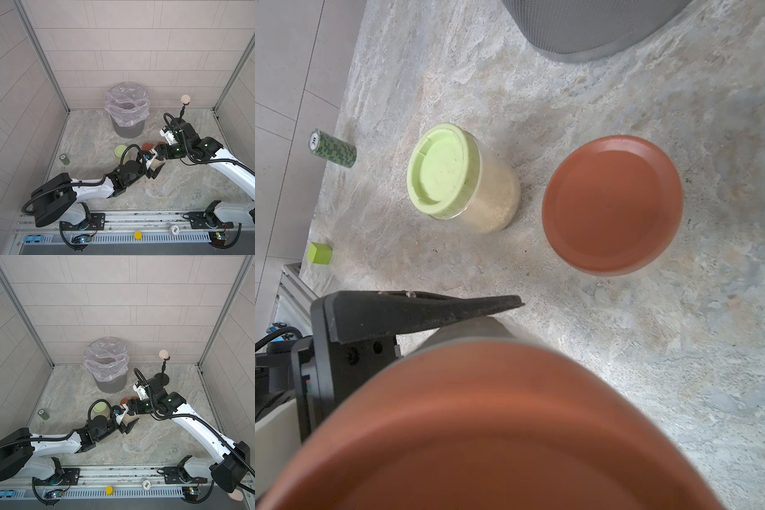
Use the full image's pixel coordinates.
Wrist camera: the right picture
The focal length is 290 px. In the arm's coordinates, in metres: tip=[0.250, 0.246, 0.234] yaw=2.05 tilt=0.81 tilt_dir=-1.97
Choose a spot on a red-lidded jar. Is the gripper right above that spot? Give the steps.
Red-lidded jar: pixel (612, 203)
Where the gripper would land: (609, 352)
Offset right in the image ≈ 0.028 m
Offset up in the image ≈ 0.101 m
Image right, in the arm's axes = (cos(yaw), sin(yaw)) = (cos(2.05), sin(2.05)) = (-0.461, 0.887)
Image up, in the arm's axes = (-sin(yaw), cos(yaw)) = (-0.887, -0.461)
Move = offset right × image right + offset up × image up = 0.028 × (-0.461, 0.887) + 0.101 × (-0.887, -0.461) = (-0.102, -0.022) m
New position = tip + move = (0.250, 0.246) + (-0.102, -0.022) = (0.148, 0.224) m
Distance to move = √((-0.102)² + (-0.022)²) = 0.104 m
Lined up (within 0.02 m)? 0.104 ≥ 0.02, so no
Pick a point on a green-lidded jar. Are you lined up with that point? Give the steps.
Green-lidded jar: pixel (460, 177)
Where the gripper would land: (609, 352)
Offset right in the image ≈ -0.094 m
Offset up in the image ≈ 0.146 m
Image right, in the arm's axes = (cos(yaw), sin(yaw)) = (cos(2.05), sin(2.05)) = (-0.461, 0.887)
Image up, in the arm's axes = (-sin(yaw), cos(yaw)) = (-0.887, -0.461)
Move = offset right × image right + offset up × image up = -0.094 × (-0.461, 0.887) + 0.146 × (-0.887, -0.461) = (-0.086, -0.151) m
New position = tip + move = (0.250, 0.246) + (-0.086, -0.151) = (0.164, 0.095) m
Distance to move = √((-0.086)² + (-0.151)²) = 0.174 m
Lined up (within 0.02 m)? 0.174 ≥ 0.02, so no
